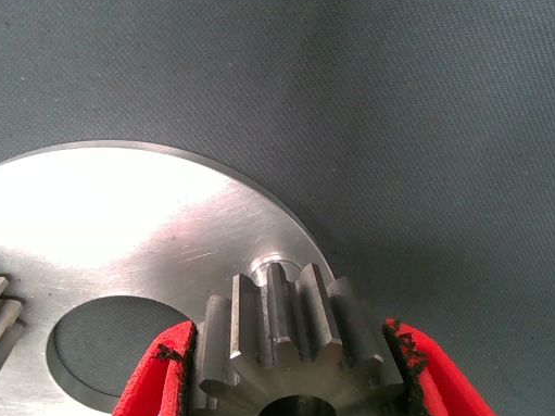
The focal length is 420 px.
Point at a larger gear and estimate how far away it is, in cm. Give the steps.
Pixel: (301, 385)
Opposite edges: (197, 367), (402, 385)
Size in pixels = √((402 − 197)² + (385 − 367)²) = 206 px
Real size ≈ 3.7 cm
Distance from the camera = focal length × real size / size in pixels = 420 × 3.7 / 206 = 7.5 cm
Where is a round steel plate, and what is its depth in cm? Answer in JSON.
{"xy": [96, 219], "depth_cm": 10.8}
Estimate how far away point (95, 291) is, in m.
0.118
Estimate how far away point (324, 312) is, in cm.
7.6
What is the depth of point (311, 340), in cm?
7.5
